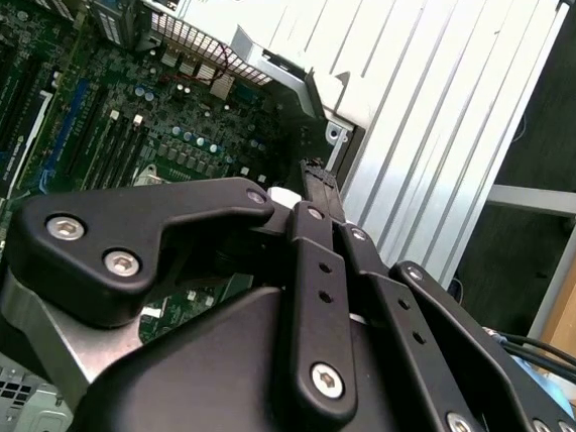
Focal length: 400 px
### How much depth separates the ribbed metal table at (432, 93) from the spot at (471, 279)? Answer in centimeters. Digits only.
109.1

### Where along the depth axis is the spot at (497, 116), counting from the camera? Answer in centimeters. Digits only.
55.8

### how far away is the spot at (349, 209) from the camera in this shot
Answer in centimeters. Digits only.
50.3

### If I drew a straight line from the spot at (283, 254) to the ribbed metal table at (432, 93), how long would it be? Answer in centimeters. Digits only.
47.9

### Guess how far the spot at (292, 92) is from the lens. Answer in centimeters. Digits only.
31.9

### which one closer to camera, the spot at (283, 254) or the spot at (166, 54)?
spot at (283, 254)

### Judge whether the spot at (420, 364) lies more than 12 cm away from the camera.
No

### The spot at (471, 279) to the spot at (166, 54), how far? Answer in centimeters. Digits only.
155.2

